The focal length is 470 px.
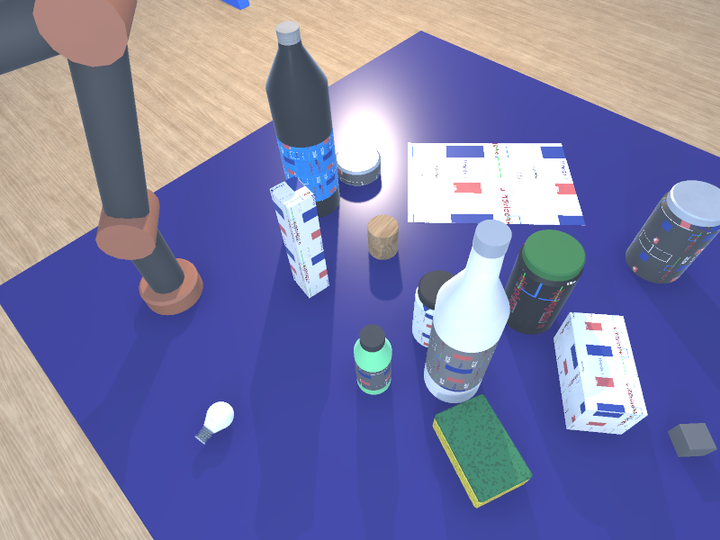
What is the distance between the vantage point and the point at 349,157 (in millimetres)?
857

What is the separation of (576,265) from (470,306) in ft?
0.626

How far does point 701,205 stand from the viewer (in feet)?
2.003

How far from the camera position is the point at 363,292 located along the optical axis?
0.726 meters

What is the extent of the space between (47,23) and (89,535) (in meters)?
1.160

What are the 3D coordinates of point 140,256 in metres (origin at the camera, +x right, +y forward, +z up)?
(-0.285, 0.608, 0.017)

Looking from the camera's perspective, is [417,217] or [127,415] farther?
[417,217]

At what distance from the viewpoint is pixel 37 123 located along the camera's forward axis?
80.97 inches

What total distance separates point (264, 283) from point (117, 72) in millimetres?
378

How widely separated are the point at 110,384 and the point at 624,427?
673 millimetres

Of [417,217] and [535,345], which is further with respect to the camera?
[417,217]

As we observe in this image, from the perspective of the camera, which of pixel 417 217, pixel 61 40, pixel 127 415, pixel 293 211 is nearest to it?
pixel 61 40

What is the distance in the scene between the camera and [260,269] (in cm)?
75.9

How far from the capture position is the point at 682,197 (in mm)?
620

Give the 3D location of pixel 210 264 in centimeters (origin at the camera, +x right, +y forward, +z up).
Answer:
(-24.7, 77.0, 1.0)

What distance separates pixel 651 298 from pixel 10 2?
826mm

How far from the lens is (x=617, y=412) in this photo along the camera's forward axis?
0.530m

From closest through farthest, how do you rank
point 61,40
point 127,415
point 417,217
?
point 61,40, point 127,415, point 417,217

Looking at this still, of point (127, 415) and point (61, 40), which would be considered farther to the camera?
point (127, 415)

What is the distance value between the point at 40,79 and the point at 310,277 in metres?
2.352

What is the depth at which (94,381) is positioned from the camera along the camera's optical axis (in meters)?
0.656

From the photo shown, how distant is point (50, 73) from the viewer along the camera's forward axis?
2295 mm

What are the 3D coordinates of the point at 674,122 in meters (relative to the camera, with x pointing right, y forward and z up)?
(1.268, 1.885, 0.593)
